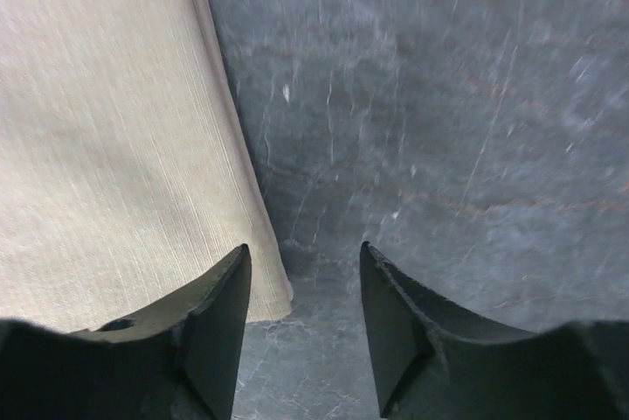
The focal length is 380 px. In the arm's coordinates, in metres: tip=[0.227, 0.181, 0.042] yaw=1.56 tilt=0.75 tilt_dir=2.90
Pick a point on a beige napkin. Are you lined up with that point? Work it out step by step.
Beige napkin: at (101, 200)
Going straight down, the gripper lands at: (291, 234)
Gap right in the image ≈ -0.082 m
Gap up in the image ≈ 0.019 m
Image right, in the arm's axes = (cos(yaw), sin(yaw)) = (cos(1.56), sin(1.56)) = (0.011, 1.000)
Image up, in the arm's axes = (-sin(yaw), cos(yaw)) = (-1.000, 0.011)
Move = gap right * image right + gap up * image up = -0.082 * (0.011, 1.000) + 0.019 * (-1.000, 0.011) = (-0.020, -0.082) m
Target = tip + move = (0.227, 0.181) + (-0.020, -0.082) = (0.207, 0.099) m
Distance to move = sqrt((-0.020)^2 + (-0.082)^2) = 0.084 m
Lined up (within 0.02 m)? 0.084 >= 0.02, so no
